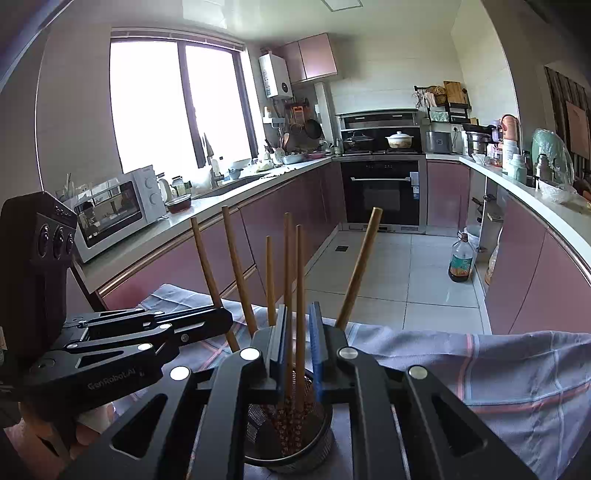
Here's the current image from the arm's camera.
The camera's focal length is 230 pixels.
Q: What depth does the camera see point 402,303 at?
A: The depth is 1.30 m.
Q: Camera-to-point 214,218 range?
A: 0.89 m, roughly.
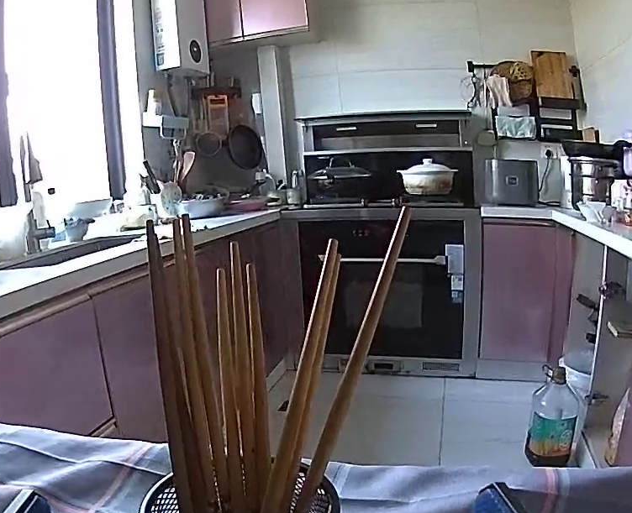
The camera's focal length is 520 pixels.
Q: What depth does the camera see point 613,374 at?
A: The depth is 1.46 m.
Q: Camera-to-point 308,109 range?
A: 2.84 m, roughly.
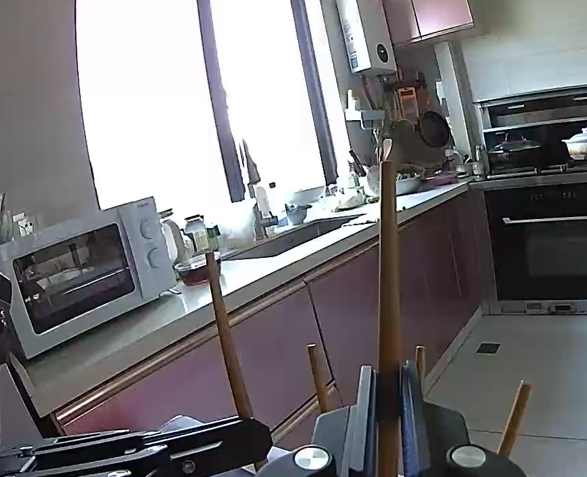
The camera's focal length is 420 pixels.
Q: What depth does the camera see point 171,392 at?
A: The depth is 0.77 m.
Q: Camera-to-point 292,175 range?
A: 2.19 m, roughly.
